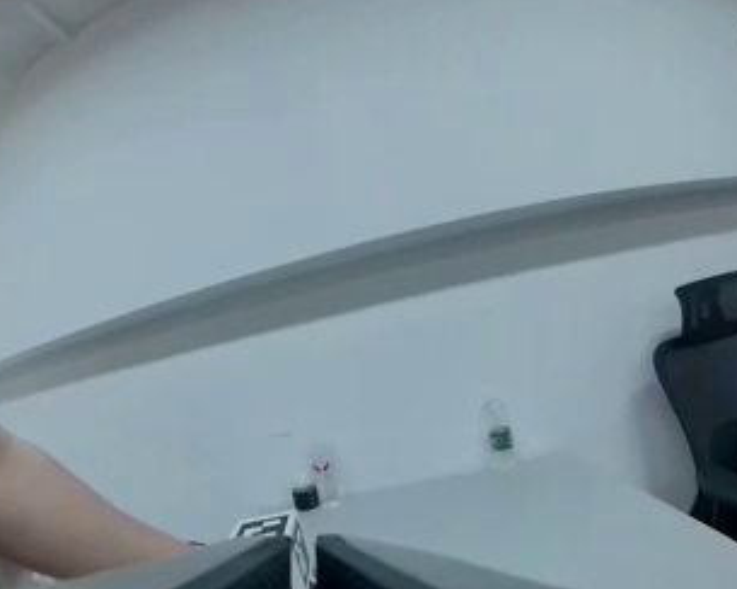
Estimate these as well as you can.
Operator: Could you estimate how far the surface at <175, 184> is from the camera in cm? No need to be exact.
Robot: approximately 109cm
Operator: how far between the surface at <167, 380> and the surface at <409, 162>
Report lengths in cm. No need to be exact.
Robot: approximately 105cm
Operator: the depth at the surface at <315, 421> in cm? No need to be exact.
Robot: approximately 108cm
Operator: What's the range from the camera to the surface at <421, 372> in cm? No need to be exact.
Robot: approximately 110cm
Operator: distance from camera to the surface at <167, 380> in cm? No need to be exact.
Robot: approximately 110cm
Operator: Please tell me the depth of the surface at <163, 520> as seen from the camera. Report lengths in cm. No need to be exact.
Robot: approximately 101cm
